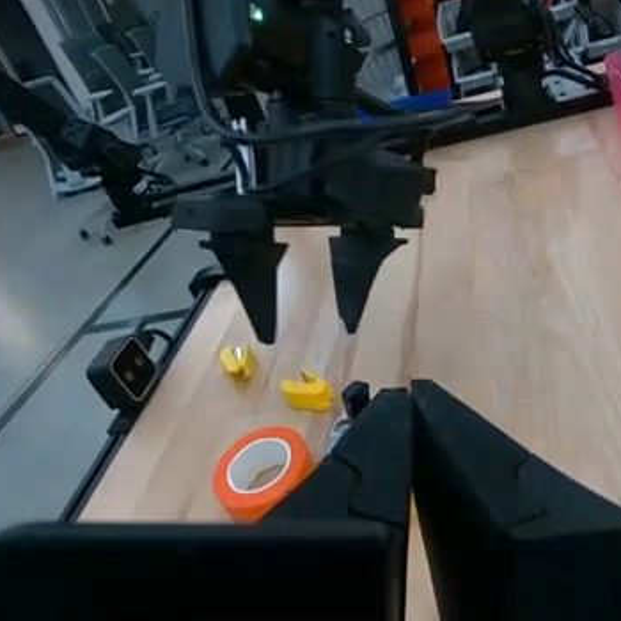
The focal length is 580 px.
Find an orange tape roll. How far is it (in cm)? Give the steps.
Position in the image: (270, 449)
Endpoints: (223, 501), (301, 435)
Size in the image = sqrt((301 - 223)^2 + (501 - 435)^2) = 102 px
Real size: about 6.0 cm
Distance from the camera = focal length * real size / size in the image = 580 * 6.0 / 102 = 34.1 cm
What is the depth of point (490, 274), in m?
0.486
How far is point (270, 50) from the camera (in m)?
0.310
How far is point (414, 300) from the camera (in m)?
0.486
